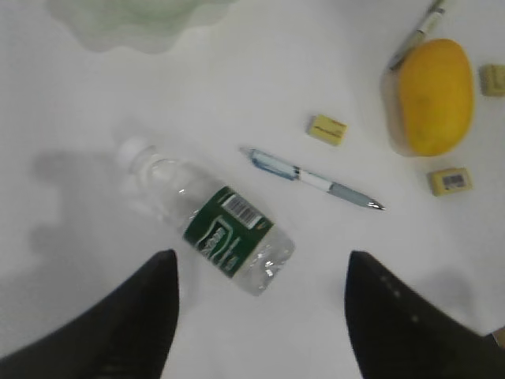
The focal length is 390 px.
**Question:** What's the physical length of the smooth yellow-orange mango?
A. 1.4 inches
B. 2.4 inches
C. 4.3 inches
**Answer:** C.

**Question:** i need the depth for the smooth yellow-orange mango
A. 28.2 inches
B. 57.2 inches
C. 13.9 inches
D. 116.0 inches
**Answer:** C.

